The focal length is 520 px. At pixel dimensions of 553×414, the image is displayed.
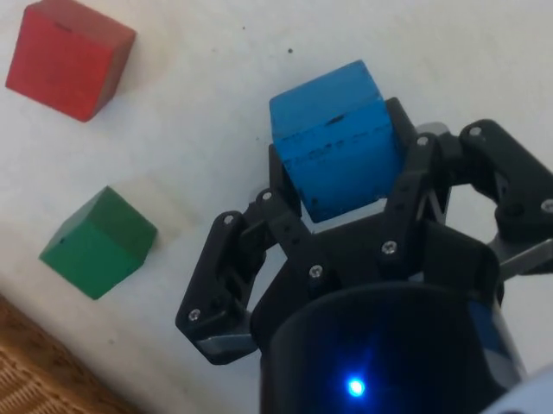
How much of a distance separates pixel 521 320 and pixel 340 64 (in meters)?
0.268

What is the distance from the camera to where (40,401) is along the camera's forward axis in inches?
18.69

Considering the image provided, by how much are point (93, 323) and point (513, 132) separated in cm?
36.0

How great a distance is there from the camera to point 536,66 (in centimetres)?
33.8

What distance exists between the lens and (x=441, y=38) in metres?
0.329

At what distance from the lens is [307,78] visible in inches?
13.48

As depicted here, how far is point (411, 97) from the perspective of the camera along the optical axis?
34.8 centimetres

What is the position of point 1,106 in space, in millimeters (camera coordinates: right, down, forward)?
(-186, -74, 356)

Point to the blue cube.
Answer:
(336, 141)

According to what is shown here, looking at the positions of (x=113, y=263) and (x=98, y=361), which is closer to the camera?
(x=113, y=263)

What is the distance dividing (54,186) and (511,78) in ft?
1.058

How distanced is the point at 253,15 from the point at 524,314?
0.322 m

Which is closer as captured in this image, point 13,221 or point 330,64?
point 330,64

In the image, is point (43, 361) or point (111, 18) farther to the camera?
point (43, 361)

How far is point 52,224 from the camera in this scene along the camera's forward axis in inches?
15.75

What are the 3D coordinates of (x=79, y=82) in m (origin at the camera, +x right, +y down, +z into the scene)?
(-0.110, -0.074, 0.292)

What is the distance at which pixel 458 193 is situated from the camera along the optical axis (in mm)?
383

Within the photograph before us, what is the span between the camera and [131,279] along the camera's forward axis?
0.424 metres
